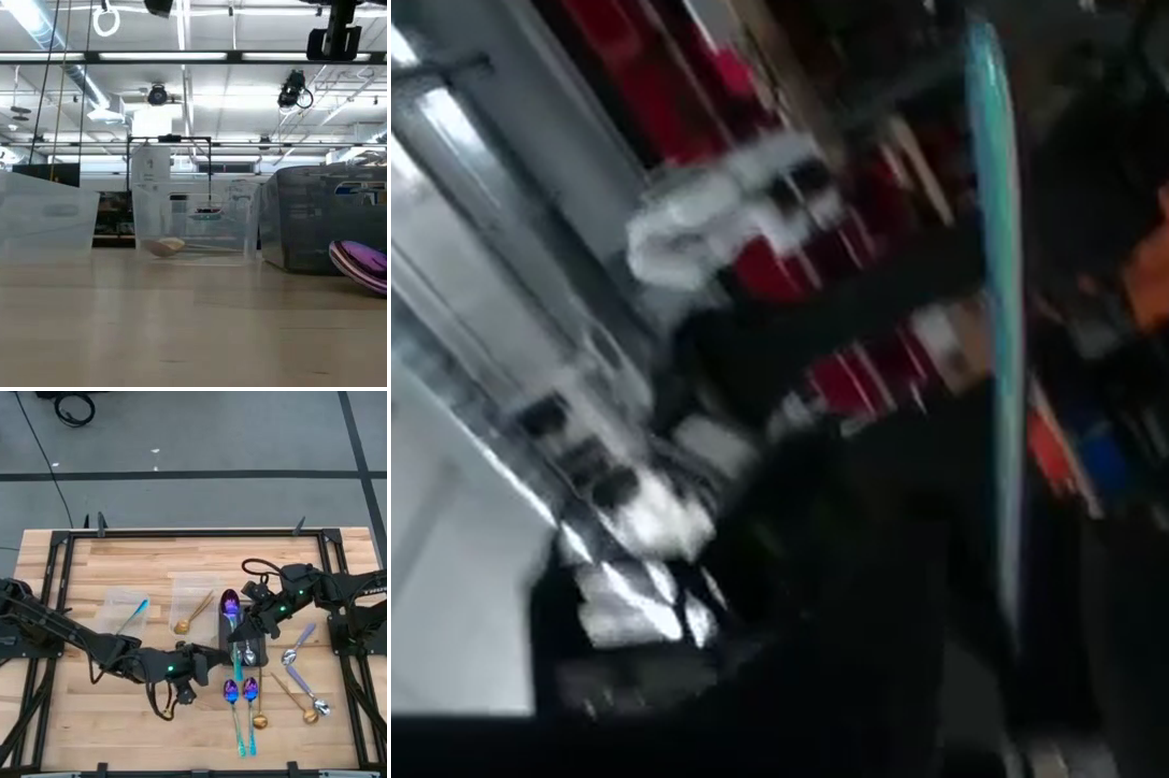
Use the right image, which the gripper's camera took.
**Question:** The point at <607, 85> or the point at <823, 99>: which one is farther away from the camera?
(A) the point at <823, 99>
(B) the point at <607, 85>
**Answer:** B

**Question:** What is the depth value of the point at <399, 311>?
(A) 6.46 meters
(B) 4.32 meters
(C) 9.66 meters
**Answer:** B

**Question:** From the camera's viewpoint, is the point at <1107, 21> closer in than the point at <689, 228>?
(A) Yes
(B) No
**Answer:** A

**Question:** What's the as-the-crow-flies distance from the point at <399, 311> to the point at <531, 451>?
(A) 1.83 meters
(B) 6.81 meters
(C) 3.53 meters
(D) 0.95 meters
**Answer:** D

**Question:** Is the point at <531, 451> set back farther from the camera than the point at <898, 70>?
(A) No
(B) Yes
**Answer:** B

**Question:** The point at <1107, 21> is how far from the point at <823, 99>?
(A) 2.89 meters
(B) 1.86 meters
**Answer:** B

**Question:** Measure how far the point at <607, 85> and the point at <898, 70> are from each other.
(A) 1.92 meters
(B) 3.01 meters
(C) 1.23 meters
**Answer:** A

